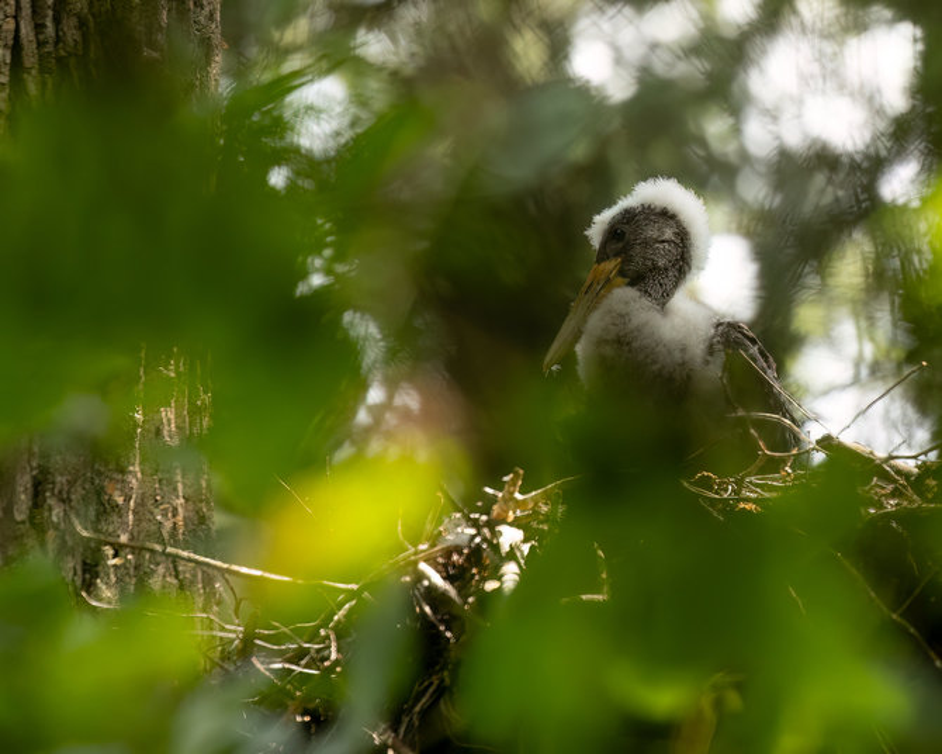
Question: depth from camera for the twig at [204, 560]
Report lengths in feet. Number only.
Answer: 6

